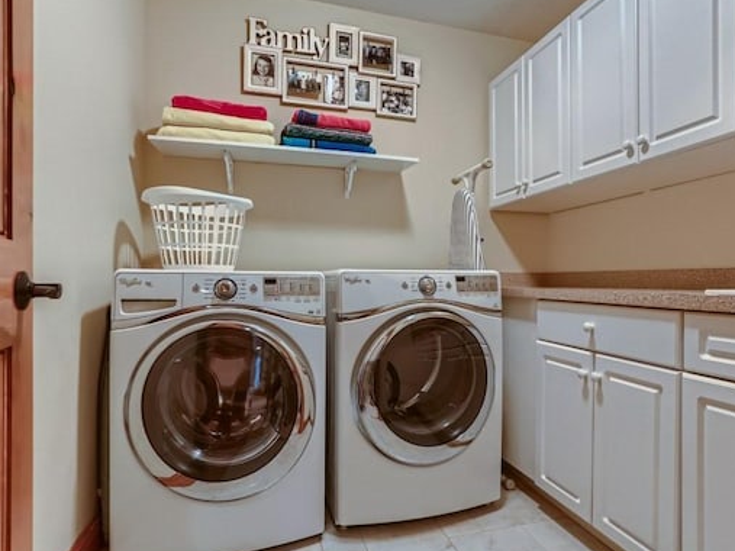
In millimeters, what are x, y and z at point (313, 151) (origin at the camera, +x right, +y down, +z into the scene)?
(-239, -562, 2092)

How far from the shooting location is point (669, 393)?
123 centimetres

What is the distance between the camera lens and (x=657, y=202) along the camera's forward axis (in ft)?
6.19

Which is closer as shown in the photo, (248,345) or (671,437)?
(671,437)

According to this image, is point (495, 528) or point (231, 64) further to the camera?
point (231, 64)

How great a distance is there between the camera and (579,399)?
158 centimetres

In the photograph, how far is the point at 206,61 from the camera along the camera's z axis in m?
2.22

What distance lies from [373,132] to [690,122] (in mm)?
1463

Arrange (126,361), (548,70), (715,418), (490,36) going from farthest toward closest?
(490,36), (548,70), (126,361), (715,418)

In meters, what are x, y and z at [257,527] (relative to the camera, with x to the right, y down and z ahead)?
(-0.37, 0.85, 1.56)

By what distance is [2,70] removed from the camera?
0.83 metres

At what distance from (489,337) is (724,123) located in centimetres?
102

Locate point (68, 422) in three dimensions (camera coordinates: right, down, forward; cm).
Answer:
(-89, 44, 143)

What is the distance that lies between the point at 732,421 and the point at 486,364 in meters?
0.85

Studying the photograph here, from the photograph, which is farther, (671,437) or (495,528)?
(495,528)

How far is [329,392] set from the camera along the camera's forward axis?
1830 mm

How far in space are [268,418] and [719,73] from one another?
1767mm

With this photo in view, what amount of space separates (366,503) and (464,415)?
498 millimetres

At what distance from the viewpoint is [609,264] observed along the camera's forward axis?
2.15 meters

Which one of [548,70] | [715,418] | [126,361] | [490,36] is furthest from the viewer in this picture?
[490,36]

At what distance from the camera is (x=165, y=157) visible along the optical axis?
7.20 ft

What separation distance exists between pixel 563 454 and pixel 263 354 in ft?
3.80

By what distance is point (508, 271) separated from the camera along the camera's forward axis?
2.57 meters
